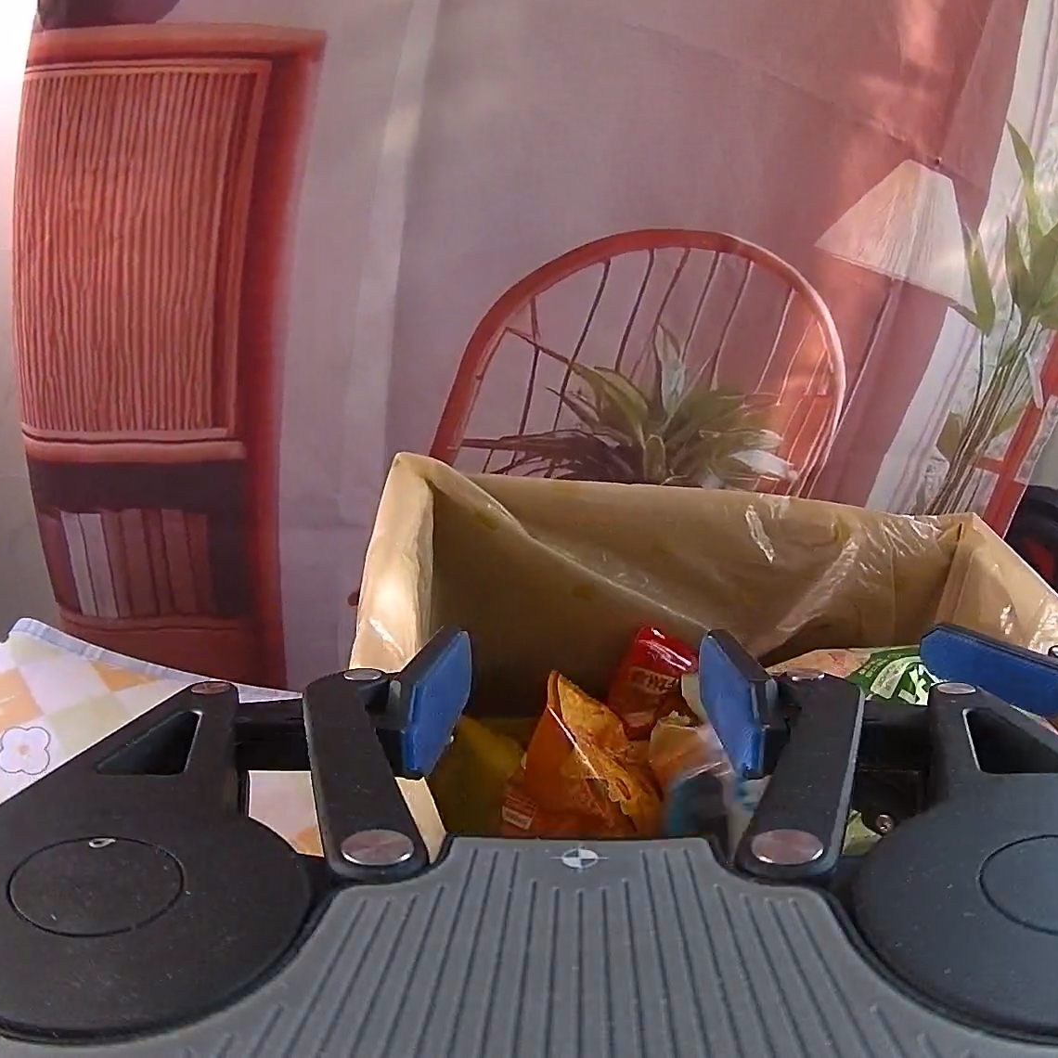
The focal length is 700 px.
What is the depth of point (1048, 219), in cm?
66.9
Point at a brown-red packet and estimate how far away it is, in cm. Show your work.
Pixel: (648, 678)
Edge pixels: (616, 669), (685, 704)
Size in pixels = √((685 − 616)² + (704 − 669)²) = 77 px
Actual size ≈ 3.4 cm
Depth = focal length × actual size ÷ size in pixels = 700 × 3.4 ÷ 77 = 30.9 cm
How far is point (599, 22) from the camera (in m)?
0.407
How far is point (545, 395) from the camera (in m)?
0.545
